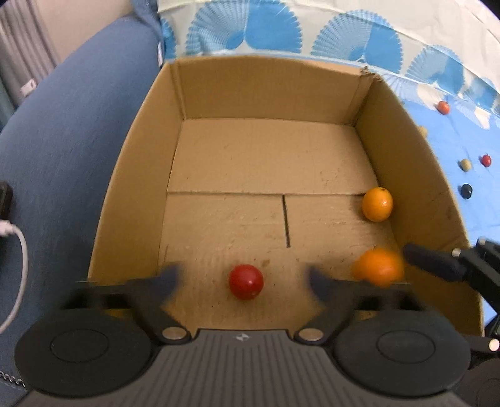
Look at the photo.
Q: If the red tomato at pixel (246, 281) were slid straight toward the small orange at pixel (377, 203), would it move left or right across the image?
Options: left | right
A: right
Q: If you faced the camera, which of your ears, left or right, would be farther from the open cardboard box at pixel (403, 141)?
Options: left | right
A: right
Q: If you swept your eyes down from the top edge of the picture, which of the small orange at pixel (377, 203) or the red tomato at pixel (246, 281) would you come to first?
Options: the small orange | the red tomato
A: the small orange
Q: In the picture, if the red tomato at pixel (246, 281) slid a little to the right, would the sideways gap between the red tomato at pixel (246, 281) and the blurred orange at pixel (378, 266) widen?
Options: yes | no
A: no
